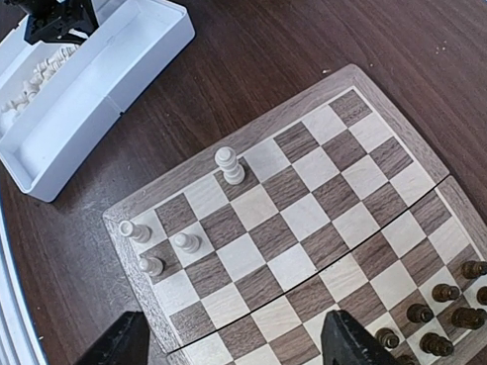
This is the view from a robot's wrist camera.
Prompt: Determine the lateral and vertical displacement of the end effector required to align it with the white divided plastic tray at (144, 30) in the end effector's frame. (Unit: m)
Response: Left 0.115m / up 0.068m

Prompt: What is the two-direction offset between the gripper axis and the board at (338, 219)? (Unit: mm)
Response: Right 85mm / down 66mm

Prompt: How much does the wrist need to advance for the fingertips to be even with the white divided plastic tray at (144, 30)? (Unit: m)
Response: About 0.377m

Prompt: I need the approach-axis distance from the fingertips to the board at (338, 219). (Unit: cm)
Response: About 15.2cm

